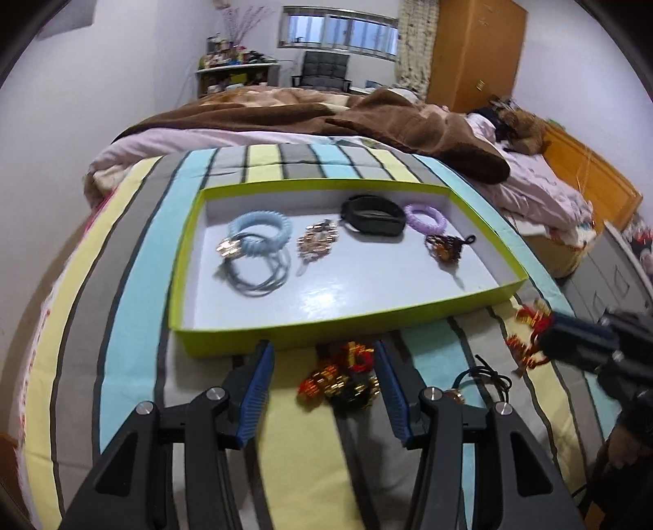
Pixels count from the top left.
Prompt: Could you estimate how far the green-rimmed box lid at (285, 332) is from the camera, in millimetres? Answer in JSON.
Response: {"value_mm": 127}

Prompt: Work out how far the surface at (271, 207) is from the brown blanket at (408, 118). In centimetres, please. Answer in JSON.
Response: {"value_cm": 62.4}

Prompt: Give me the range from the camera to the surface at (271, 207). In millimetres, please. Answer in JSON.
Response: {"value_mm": 232}

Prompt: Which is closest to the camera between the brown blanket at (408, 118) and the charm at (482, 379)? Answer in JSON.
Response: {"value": "charm"}

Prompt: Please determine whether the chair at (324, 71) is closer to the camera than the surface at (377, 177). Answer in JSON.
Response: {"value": false}

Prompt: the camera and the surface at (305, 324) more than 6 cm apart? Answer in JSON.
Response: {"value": true}

